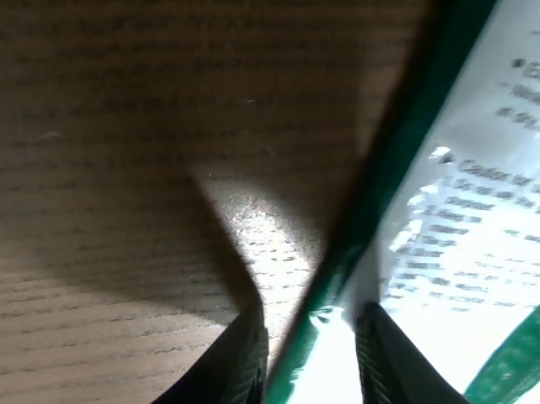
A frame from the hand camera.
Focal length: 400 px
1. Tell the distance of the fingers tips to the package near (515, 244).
51mm
